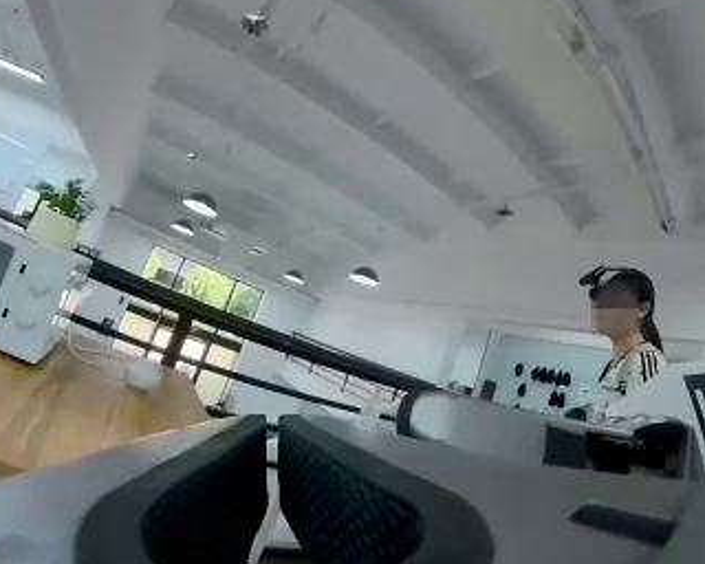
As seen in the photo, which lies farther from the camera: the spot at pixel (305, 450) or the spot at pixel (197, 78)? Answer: the spot at pixel (197, 78)
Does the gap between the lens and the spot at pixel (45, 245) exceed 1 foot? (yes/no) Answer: yes
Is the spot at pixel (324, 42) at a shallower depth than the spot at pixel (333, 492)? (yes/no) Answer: no
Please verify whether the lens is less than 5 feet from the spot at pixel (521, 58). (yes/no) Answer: no
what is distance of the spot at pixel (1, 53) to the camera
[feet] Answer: 7.1 feet
